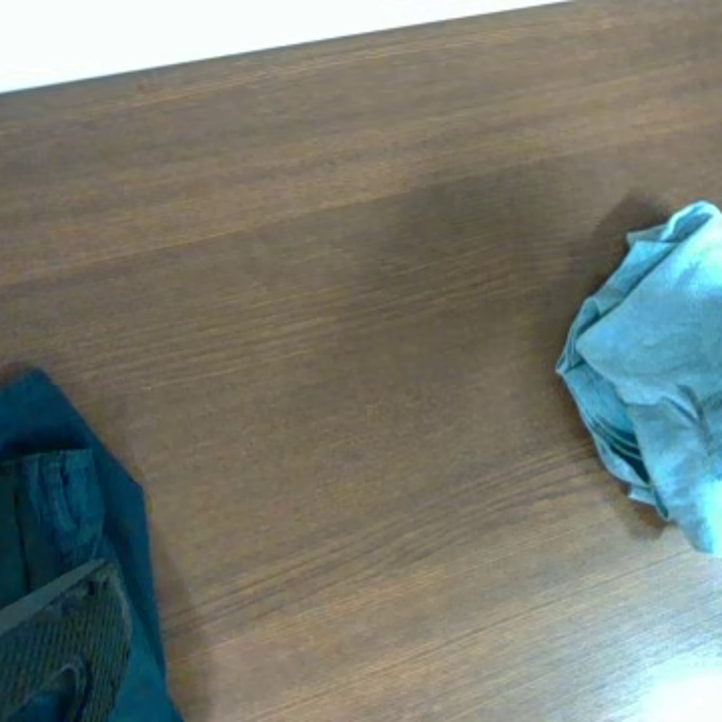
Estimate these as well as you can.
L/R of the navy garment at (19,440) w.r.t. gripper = left
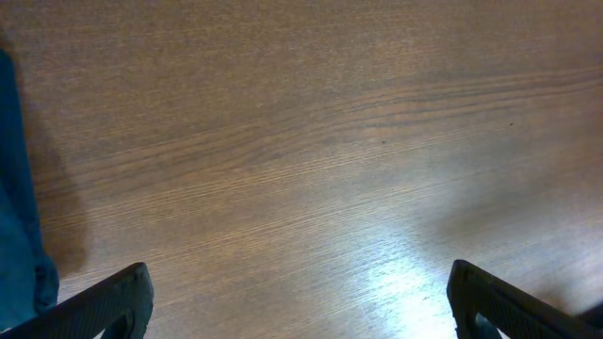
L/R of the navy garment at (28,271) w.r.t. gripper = left
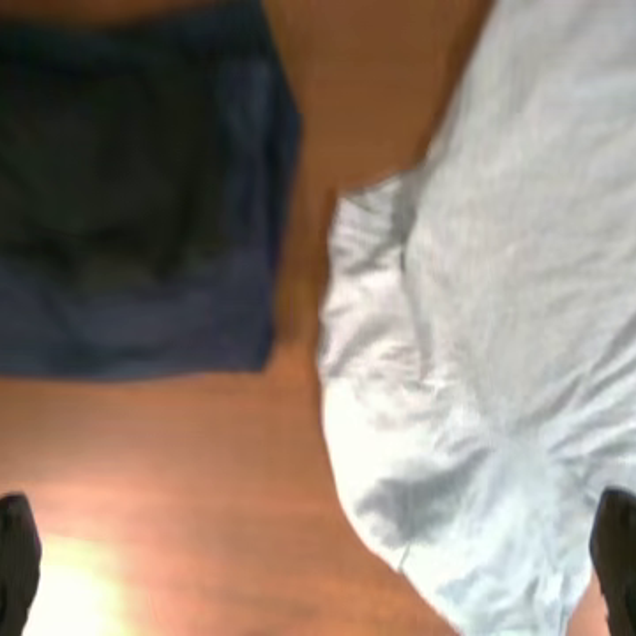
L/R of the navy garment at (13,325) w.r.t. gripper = left
